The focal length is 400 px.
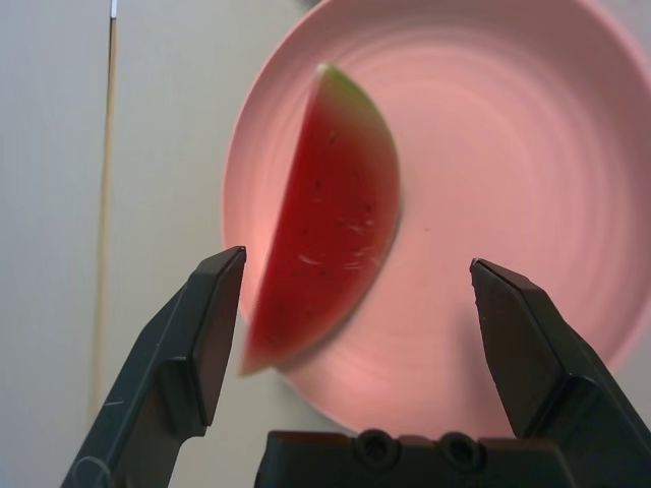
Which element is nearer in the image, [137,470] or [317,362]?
[137,470]

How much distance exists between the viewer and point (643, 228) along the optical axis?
4.76 inches

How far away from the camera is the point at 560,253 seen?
0.453 feet

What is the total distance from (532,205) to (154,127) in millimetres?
274

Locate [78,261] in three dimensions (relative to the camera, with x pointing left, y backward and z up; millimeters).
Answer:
(251, -410, -16)

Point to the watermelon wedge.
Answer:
[331,220]

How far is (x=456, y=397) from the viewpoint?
16.2 centimetres

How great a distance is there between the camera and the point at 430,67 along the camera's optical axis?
163mm

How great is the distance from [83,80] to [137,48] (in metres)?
0.102

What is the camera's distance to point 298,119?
0.201 metres

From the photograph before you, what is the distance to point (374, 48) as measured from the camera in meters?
0.176

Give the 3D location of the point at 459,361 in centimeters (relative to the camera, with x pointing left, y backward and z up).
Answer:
(-5.5, -16.1, -4.7)

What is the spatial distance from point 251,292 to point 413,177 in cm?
10.4

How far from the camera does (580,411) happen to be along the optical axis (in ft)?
0.255

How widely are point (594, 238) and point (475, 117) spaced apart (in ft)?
0.200

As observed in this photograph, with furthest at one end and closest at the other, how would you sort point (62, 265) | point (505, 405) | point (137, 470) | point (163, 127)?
point (62, 265)
point (163, 127)
point (505, 405)
point (137, 470)

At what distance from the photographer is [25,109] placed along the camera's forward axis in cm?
47.8

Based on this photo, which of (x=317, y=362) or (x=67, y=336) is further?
(x=67, y=336)
